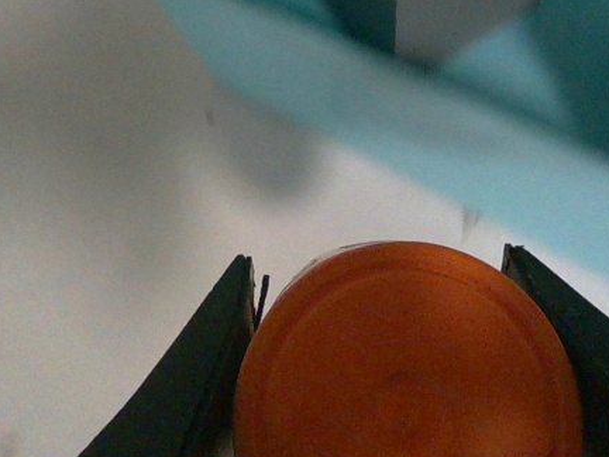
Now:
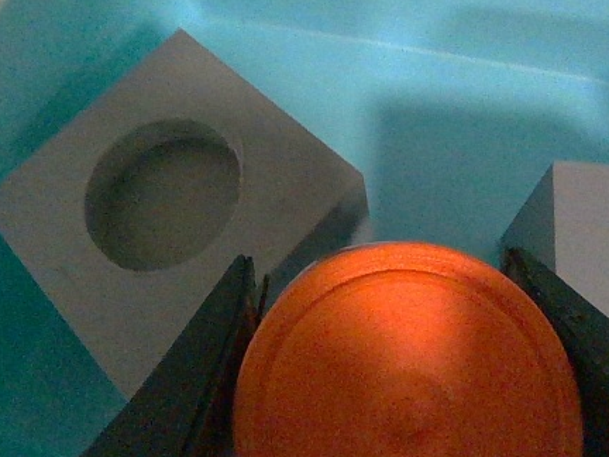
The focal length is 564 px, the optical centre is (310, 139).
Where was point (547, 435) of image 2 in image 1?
on the gripper
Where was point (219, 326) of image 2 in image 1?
on the gripper
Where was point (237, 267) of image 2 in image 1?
on the gripper
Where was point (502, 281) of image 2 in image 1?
on the gripper
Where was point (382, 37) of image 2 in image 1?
out of view
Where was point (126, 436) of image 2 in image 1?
on the gripper
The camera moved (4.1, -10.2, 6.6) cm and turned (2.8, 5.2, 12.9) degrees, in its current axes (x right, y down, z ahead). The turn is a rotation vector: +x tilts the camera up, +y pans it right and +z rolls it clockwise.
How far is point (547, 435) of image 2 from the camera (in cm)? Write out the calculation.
Match in image 1: it moves with the camera, so can't triangulate
Depth by eye ≈ 7.2 cm
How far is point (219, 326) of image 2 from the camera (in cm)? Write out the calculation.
Match in image 1: it moves with the camera, so can't triangulate
Depth by eye ≈ 7.8 cm
